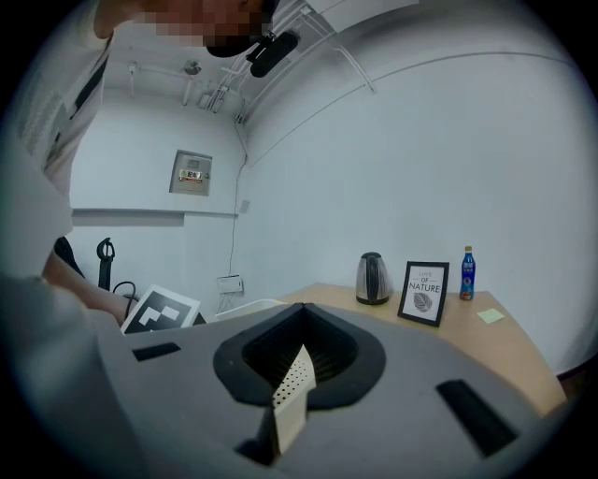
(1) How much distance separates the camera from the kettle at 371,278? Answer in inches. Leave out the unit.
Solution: 20.5
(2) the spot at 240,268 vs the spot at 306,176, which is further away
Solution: spot at 240,268
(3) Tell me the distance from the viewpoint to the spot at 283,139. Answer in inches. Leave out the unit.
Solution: 48.7
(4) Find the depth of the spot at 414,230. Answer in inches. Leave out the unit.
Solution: 22.9
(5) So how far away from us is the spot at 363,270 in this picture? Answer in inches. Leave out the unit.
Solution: 23.0
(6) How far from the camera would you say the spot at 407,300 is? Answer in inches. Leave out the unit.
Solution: 15.9
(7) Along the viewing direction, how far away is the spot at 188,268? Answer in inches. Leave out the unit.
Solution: 52.9
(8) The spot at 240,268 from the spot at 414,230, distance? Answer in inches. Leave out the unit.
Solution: 74.7
